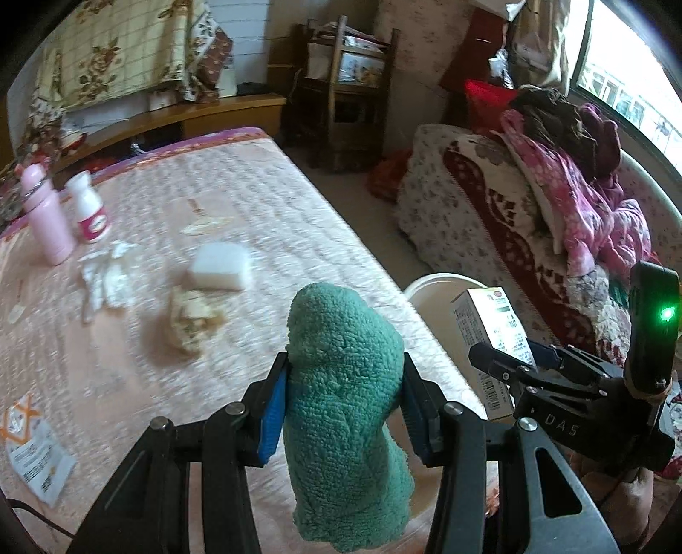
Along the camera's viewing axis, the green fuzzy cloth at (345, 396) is 91 millimeters out.
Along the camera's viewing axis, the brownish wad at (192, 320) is 191 millimeters out.
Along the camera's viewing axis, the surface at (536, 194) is 540 millimeters out.
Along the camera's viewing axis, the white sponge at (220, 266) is 237 millimeters out.
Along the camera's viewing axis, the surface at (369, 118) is 1271 millimeters out.
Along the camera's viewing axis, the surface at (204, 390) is 190 millimeters out.
